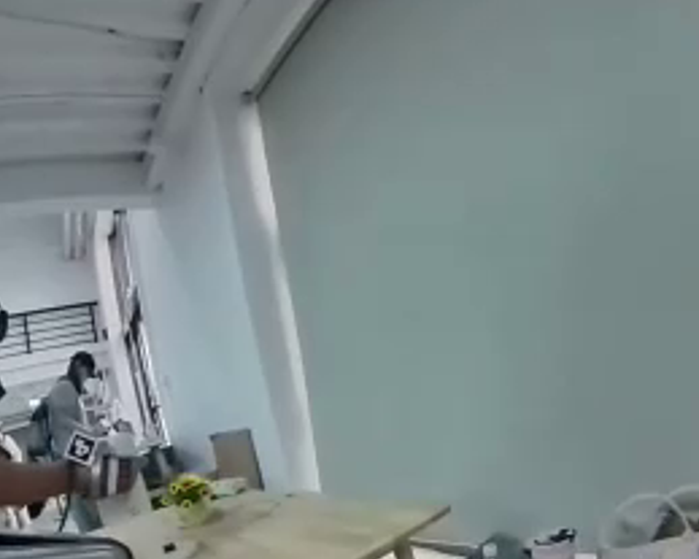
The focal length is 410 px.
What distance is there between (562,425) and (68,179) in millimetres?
2937

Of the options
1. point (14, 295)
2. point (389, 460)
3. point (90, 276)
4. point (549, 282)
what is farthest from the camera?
point (90, 276)

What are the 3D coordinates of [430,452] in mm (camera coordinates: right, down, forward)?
(259, 539, 1206)

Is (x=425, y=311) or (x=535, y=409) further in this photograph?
(x=425, y=311)

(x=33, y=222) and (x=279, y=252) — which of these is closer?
(x=279, y=252)

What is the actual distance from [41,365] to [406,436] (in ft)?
20.445

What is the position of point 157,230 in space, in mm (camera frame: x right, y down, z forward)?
(-1312, -384, 2858)

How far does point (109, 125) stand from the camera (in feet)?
7.789

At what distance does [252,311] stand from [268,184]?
609 mm

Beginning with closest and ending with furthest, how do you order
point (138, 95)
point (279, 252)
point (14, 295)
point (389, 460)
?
point (389, 460) < point (279, 252) < point (138, 95) < point (14, 295)

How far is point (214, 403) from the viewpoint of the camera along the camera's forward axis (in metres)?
2.184

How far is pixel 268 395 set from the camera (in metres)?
1.638

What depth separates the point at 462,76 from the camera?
1130 millimetres

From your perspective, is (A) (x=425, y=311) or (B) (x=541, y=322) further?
(A) (x=425, y=311)

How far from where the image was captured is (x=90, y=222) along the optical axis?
640.8 centimetres

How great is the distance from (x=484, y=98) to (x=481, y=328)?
0.607 m

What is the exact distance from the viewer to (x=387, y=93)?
4.446ft

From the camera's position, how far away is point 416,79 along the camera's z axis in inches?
49.51

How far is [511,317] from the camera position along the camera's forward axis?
1011mm

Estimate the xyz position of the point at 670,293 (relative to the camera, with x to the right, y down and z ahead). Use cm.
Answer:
(65.0, -1.7, 72.3)

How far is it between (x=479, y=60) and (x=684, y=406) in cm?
98.6

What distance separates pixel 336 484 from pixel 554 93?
158.2 centimetres

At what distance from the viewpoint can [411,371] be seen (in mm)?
1273
